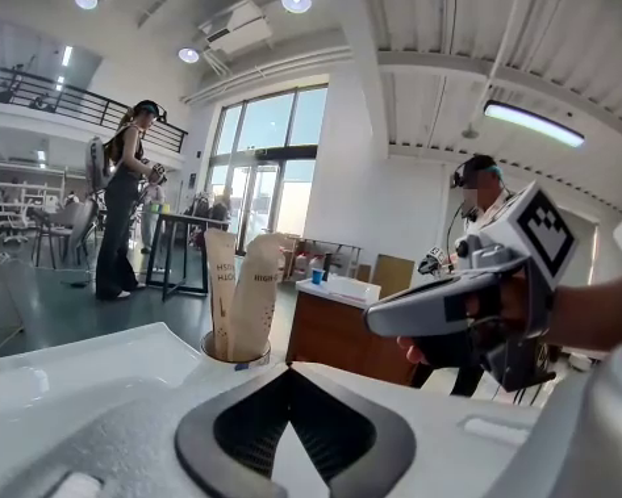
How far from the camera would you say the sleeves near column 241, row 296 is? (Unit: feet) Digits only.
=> 0.6
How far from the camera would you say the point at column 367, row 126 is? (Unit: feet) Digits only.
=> 11.2
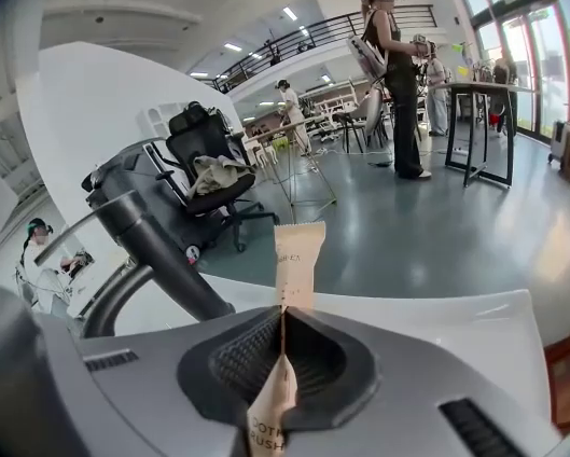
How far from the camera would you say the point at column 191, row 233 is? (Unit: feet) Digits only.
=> 4.3
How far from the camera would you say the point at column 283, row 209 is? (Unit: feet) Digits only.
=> 5.0
